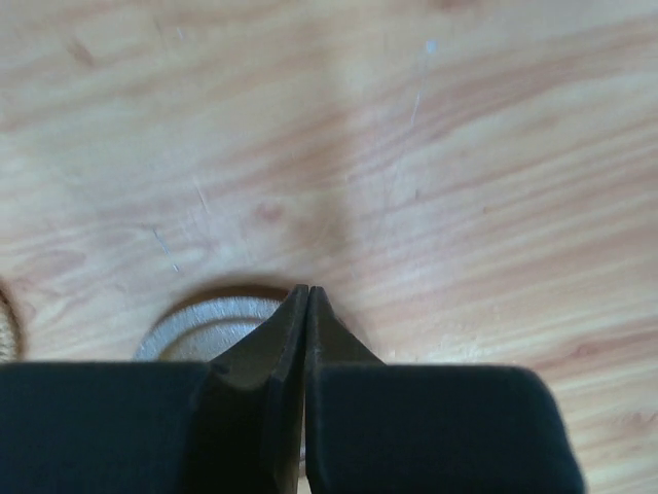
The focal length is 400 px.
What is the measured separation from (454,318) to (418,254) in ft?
0.122

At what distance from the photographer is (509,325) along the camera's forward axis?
0.594 ft

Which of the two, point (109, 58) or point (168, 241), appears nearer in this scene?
point (109, 58)

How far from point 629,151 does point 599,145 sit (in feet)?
0.041

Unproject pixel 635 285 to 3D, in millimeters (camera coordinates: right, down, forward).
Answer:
(136, 18, 174)

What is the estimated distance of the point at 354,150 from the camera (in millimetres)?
149

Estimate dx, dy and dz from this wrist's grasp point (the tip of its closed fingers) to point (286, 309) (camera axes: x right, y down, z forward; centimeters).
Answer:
(-0.5, -0.1, -3.2)

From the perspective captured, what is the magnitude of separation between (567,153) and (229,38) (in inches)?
5.12

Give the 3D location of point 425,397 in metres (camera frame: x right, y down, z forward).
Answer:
(0.008, 0.012, 0.032)

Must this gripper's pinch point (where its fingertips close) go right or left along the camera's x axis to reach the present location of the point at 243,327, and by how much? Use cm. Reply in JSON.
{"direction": "left", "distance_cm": 2.9}

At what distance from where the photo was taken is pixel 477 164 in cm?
15.2

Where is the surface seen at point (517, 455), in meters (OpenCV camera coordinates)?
(0.014, 0.015, 0.029)

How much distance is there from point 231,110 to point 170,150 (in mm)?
28

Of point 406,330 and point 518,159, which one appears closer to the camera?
point 518,159

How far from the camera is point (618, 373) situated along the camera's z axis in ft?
0.633

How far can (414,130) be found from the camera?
14.6cm

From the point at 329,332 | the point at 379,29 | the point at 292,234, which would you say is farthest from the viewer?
the point at 292,234

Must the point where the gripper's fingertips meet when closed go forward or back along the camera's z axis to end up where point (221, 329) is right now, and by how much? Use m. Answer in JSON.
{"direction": "forward", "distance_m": 0.023}

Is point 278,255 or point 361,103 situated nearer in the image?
point 361,103

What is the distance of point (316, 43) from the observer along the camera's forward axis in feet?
0.442

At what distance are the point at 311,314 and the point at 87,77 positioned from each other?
113mm

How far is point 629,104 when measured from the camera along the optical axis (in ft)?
0.472

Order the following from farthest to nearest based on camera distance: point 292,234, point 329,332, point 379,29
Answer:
1. point 292,234
2. point 379,29
3. point 329,332

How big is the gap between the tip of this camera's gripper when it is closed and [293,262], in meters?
0.023

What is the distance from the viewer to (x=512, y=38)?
0.135 meters

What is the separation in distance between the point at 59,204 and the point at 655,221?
9.44 inches

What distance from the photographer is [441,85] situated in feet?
0.462
